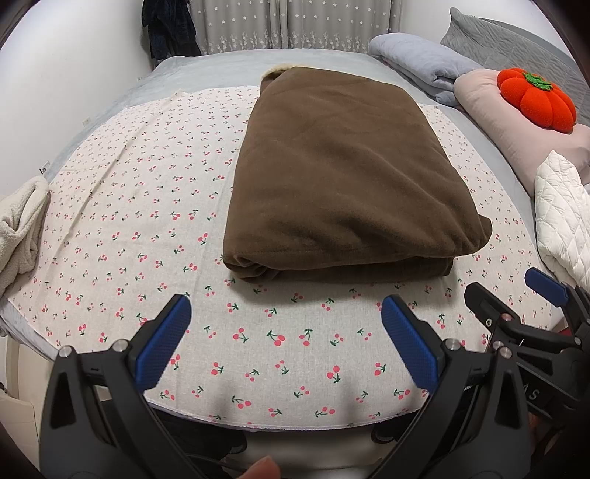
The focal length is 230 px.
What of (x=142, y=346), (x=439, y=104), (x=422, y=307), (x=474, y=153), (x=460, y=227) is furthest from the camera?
(x=439, y=104)

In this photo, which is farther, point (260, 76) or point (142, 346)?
point (260, 76)

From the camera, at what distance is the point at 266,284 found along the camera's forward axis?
0.727 feet

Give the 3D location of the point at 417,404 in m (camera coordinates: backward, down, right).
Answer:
(-0.143, 0.162, 0.125)

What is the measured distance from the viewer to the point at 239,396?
0.16 metres

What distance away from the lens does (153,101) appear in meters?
0.54

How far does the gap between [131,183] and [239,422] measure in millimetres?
373

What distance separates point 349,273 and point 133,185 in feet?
1.16

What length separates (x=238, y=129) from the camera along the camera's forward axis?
393 millimetres

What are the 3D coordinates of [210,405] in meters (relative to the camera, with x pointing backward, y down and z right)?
(-0.150, 0.150, -0.068)

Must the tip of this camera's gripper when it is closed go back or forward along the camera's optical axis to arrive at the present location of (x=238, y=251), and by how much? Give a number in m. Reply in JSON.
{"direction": "forward", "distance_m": 0.049}

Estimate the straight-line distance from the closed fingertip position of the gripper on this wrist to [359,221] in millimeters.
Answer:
82

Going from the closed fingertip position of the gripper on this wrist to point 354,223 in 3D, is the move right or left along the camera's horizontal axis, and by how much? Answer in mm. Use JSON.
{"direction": "right", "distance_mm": 53}

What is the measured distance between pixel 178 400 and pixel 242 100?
0.59 metres

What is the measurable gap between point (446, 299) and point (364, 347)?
11.8 cm

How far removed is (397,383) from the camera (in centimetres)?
16.0

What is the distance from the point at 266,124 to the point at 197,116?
29.7 cm

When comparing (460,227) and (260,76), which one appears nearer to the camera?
(460,227)

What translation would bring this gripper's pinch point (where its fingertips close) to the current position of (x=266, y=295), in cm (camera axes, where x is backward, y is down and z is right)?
(-8.5, 2.4, -2.0)

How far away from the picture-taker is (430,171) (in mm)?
190

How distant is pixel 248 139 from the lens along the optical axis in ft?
0.81

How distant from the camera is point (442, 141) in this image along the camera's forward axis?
1.345 ft

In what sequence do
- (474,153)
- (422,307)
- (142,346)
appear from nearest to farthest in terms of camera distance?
(142,346) < (422,307) < (474,153)

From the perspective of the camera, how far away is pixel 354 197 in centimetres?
18.0

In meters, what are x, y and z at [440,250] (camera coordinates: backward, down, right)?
(-0.161, 0.013, 0.131)

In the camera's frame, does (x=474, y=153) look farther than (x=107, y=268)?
Yes

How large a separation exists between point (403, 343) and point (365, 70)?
105.9 centimetres
